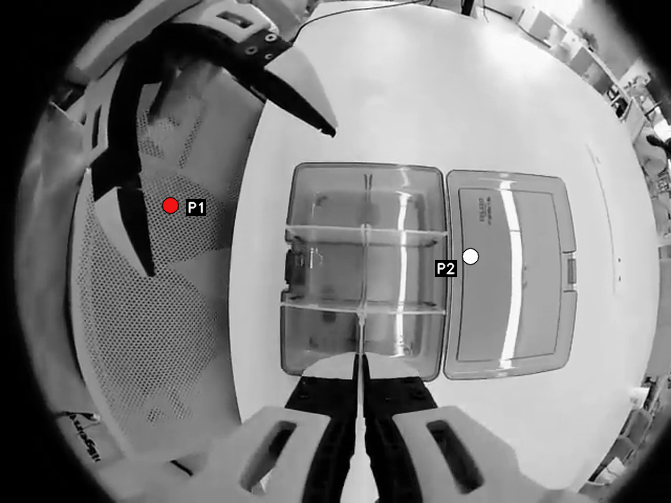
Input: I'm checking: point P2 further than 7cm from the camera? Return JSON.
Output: {"result": true}
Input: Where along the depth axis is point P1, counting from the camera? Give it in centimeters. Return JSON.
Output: {"result_cm": 16.3}
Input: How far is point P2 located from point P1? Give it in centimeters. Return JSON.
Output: {"result_cm": 27.8}
